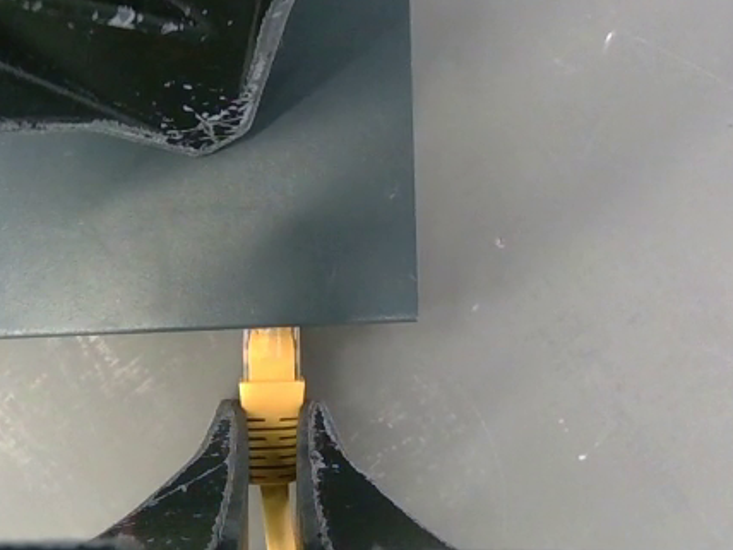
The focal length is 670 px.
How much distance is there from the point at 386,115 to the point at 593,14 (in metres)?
0.07

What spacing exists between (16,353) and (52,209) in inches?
1.64

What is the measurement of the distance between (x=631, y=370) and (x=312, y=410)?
80 mm

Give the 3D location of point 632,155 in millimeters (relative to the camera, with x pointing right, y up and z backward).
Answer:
(62, 28, -166)

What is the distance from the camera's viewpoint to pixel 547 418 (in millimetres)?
162

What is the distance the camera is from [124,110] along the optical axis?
99mm

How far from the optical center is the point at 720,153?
0.17m

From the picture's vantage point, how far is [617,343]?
16.5cm

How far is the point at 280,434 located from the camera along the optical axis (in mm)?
118

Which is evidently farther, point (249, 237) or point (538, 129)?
point (538, 129)

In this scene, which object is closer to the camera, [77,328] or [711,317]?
[77,328]

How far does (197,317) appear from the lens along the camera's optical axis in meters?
0.13

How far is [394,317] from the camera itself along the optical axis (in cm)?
13.0

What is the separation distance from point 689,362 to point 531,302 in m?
0.04

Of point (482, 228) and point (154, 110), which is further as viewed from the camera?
point (482, 228)

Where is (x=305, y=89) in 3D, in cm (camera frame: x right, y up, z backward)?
(-1.2, 3.5, -13.0)

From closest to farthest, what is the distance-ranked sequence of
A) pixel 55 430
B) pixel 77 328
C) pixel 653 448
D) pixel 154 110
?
1. pixel 154 110
2. pixel 77 328
3. pixel 55 430
4. pixel 653 448

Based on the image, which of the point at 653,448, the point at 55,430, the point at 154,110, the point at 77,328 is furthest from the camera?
the point at 653,448

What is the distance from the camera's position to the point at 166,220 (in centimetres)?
12.5

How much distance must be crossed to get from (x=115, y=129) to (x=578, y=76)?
110 millimetres

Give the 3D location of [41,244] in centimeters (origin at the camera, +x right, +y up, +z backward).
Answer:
(-6.1, 0.6, -12.2)

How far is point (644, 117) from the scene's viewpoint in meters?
0.17
